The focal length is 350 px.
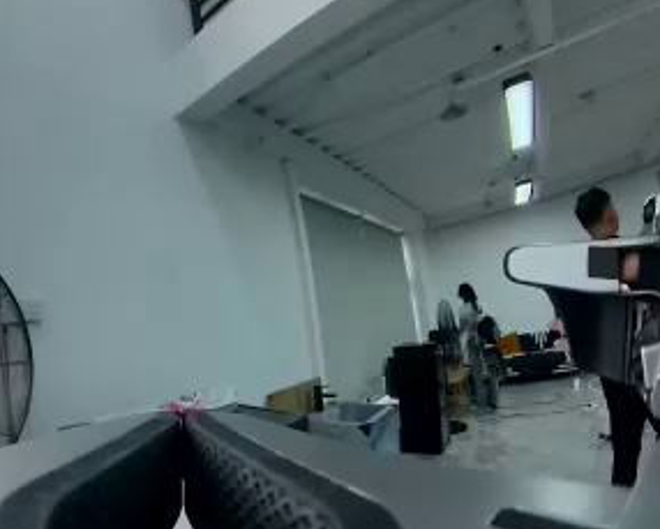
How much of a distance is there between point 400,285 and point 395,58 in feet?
12.21

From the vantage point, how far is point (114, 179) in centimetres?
150.4

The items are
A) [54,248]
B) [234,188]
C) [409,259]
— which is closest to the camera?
[54,248]

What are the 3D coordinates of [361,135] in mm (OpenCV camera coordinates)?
(353, -1255, 3486)

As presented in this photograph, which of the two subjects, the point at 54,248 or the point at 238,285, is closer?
the point at 54,248

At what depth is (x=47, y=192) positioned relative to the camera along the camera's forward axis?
3.805ft

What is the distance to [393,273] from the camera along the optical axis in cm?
551.3

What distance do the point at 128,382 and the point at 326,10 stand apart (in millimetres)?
2049

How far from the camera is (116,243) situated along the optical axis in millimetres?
1463

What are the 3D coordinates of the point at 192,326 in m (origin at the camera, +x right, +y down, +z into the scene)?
(-0.736, 0.360, 1.829)

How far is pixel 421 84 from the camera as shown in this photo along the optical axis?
2.83 meters

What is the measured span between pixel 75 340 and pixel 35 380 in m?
0.24

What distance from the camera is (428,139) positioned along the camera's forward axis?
12.657ft

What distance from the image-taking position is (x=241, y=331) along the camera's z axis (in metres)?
2.19

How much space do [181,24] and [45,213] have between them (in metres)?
2.07

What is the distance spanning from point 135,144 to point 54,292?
3.221ft

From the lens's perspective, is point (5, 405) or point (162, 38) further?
point (162, 38)

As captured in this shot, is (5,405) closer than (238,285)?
Yes

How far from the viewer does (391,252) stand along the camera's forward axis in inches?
220.77

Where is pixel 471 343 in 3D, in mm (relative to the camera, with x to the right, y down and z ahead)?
(2075, 1111, 5338)

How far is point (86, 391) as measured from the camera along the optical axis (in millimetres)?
1196

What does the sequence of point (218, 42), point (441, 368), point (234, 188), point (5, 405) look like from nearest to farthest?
point (5, 405)
point (218, 42)
point (234, 188)
point (441, 368)

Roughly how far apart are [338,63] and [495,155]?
2.99 m
